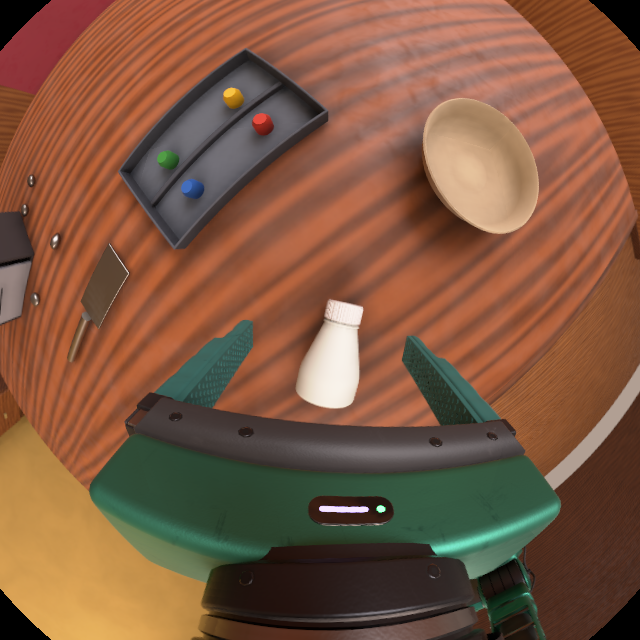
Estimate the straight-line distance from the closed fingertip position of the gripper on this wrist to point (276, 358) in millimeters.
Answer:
75

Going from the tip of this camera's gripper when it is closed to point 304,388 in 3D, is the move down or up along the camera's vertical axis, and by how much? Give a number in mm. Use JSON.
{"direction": "down", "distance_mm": 41}

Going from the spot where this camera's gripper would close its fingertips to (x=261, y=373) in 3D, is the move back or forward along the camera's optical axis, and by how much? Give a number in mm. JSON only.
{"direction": "forward", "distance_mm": 55}

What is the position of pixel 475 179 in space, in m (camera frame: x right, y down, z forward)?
(0.155, -0.140, 0.190)

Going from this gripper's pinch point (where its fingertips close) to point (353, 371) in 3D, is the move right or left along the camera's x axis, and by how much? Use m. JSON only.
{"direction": "right", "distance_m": 0.020}

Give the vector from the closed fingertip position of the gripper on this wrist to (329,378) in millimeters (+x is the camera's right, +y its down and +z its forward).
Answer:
(0, 30, -6)

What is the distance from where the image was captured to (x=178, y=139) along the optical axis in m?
0.186

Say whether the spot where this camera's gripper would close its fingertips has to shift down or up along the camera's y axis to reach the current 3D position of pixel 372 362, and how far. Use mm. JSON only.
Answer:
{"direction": "down", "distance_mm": 26}

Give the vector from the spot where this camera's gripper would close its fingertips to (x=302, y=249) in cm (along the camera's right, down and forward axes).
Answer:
(-2.4, -8.3, 1.7)

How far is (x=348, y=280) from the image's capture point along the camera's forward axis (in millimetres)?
231

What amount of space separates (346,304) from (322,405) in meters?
0.087

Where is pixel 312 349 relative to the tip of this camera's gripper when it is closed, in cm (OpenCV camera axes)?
(-1.5, 0.8, 1.0)

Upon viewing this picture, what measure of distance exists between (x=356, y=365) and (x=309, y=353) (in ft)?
0.139

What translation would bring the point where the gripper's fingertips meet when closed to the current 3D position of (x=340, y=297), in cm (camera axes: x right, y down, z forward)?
(1.1, -3.9, 2.9)

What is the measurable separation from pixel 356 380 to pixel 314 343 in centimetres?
4.9

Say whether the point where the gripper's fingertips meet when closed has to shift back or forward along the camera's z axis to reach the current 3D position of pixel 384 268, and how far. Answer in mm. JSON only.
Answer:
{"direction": "forward", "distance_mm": 20}

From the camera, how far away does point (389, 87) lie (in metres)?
0.170

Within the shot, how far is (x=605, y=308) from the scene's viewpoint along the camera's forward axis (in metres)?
0.982

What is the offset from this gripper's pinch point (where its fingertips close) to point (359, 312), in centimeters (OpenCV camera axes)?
(2.5, -2.4, 0.5)

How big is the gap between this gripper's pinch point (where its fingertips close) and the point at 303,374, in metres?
0.037
